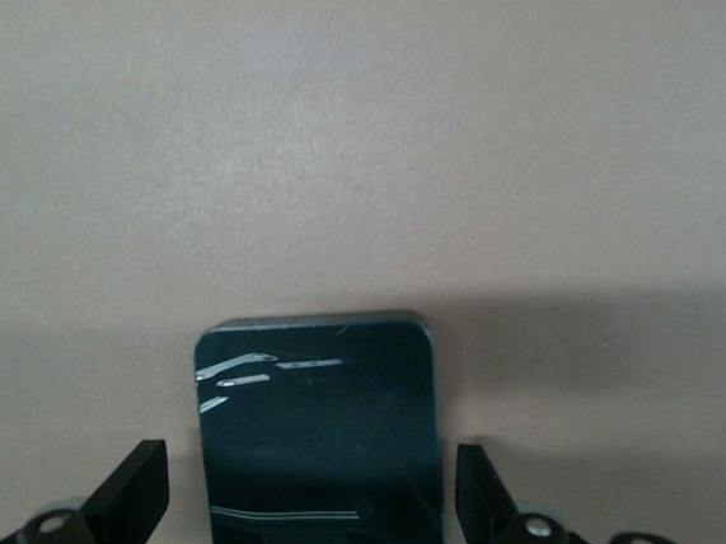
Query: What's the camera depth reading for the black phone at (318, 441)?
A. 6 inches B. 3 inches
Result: A
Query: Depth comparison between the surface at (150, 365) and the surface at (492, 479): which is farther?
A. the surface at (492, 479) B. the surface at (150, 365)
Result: B
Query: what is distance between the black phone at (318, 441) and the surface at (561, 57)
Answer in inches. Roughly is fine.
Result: 5 inches
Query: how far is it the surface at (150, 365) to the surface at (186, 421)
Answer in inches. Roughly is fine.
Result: 1 inch
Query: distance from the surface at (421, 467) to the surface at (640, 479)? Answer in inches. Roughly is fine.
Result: 3 inches
